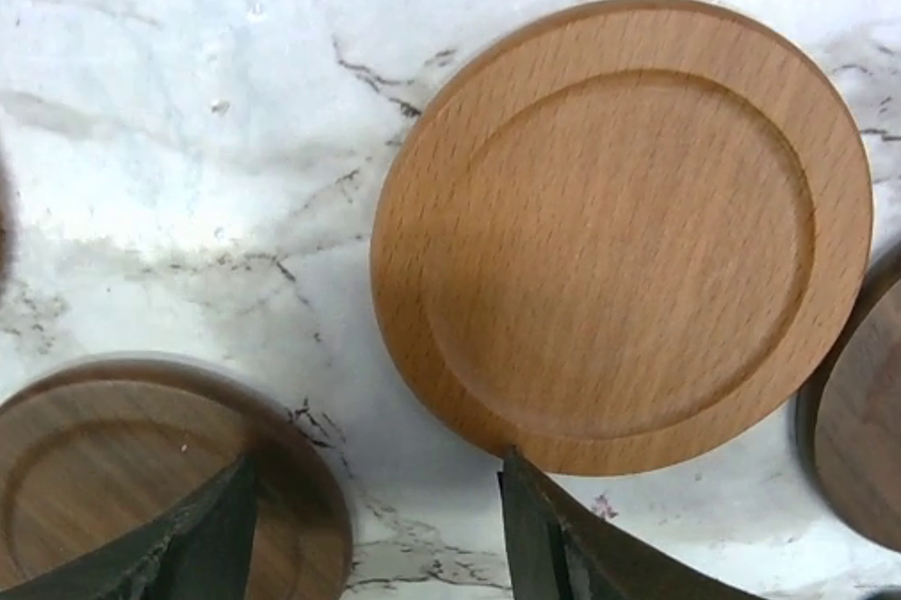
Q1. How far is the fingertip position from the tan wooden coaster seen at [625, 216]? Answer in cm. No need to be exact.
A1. That's about 7 cm.

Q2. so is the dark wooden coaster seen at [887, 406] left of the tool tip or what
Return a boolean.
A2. False

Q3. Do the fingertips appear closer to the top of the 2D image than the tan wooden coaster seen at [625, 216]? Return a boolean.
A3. False.

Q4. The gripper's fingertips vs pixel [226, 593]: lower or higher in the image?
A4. In the image, the gripper's fingertips appear higher than pixel [226, 593].

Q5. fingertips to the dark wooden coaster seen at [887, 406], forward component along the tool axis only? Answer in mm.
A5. Still 5 mm.

